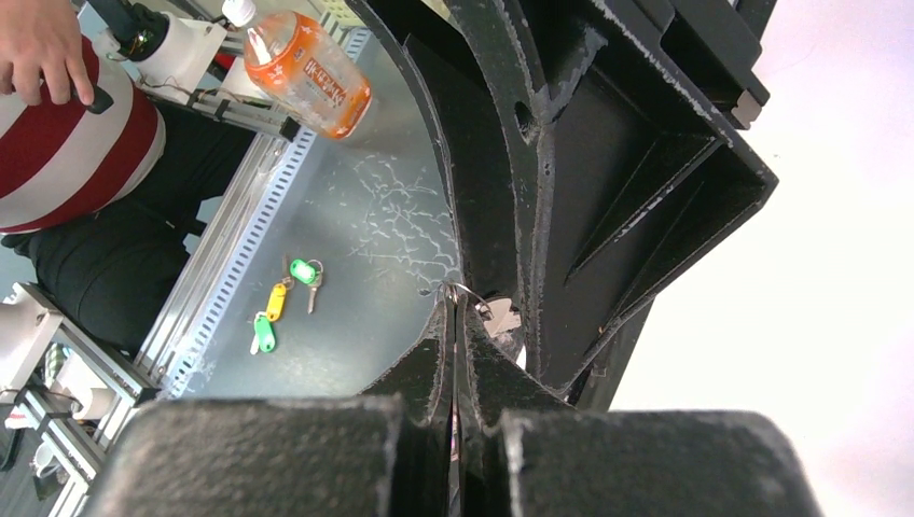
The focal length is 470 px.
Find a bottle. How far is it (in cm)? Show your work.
Pixel: (300, 67)
Edges: (267, 92), (321, 26)
Size in the image = sqrt((321 - 267)^2 + (92 - 26)^2) = 85 px
True size: about 9.7 cm
Depth = focal length * true size / size in the image = 470 * 9.7 / 85 = 53.6 cm
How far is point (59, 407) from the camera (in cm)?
69.1
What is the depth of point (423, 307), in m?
0.511
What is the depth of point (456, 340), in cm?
10.8
